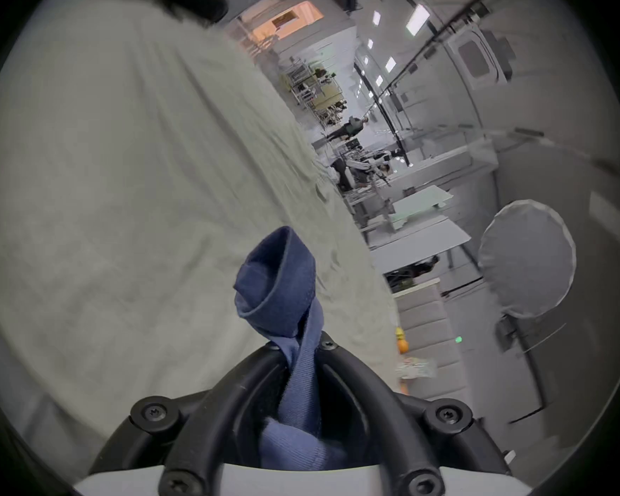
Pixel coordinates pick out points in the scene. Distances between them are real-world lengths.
The vector from pixel (x=429, y=243) to pixel (x=223, y=172) has a length of 11.3ft.
Looking through the camera, pixel (x=429, y=243) is about 9.8ft away.
In terms of distance to the camera, between pixel (x=265, y=217) and pixel (x=397, y=301) the larger belongs to pixel (x=397, y=301).
The estimated depth of pixel (x=198, y=84) from the camera is 1.1ft.
The depth of pixel (x=422, y=228) is 11.6ft.
The camera's distance to pixel (x=223, y=172) comes out to 1.1ft.
Pixel (x=355, y=176) is at a depth of 13.7ft.
